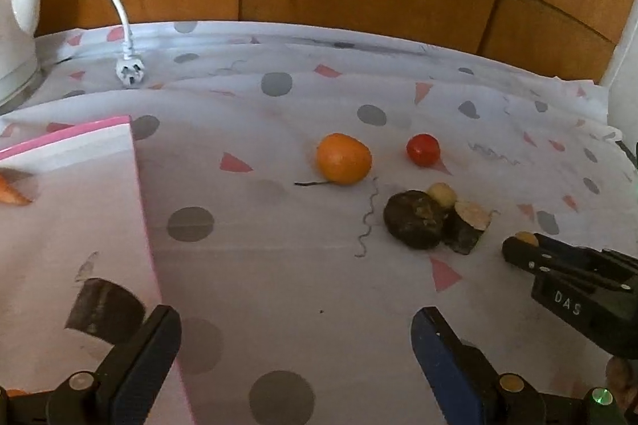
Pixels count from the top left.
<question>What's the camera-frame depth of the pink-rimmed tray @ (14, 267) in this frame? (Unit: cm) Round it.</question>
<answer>17</answer>
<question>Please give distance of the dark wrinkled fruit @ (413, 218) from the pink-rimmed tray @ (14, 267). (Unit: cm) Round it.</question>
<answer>26</answer>
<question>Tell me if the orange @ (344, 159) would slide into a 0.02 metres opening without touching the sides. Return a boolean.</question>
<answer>false</answer>
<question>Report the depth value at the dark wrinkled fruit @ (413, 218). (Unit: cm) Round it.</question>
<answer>22</answer>
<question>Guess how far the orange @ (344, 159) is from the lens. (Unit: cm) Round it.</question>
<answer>24</answer>
